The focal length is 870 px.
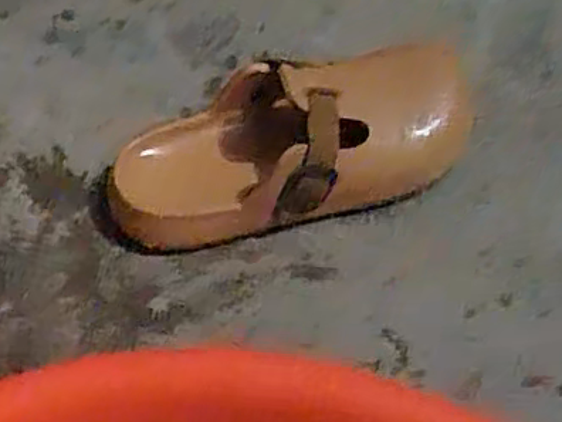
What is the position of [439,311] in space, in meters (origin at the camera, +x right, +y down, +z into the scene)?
(0.097, 0.062, 0.543)

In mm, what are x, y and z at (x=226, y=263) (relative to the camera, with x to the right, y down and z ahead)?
(-36, 34, 562)

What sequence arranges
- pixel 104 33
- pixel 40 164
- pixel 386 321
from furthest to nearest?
pixel 104 33
pixel 40 164
pixel 386 321

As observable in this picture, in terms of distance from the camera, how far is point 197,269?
1.844ft

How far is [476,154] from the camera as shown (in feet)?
1.972

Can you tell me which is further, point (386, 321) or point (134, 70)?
point (134, 70)

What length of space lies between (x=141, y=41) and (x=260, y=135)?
0.171 meters

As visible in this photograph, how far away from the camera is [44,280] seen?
0.561 metres

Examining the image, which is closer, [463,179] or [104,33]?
[463,179]

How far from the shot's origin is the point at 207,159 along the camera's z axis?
56.6 cm

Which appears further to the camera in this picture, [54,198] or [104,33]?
[104,33]

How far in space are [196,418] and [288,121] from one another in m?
0.239

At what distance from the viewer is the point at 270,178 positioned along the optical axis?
54.7 centimetres

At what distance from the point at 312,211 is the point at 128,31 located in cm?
23.4

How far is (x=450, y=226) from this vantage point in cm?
57.4

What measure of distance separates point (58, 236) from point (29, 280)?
3.7 cm

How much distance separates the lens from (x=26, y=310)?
55.1cm

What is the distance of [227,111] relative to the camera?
573 mm

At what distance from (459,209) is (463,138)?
5.0cm

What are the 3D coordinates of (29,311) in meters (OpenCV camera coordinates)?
(-0.164, 0.065, 0.551)

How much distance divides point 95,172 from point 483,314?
277mm

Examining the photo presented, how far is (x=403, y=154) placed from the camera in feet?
1.875

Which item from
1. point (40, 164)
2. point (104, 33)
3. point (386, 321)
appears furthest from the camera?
point (104, 33)
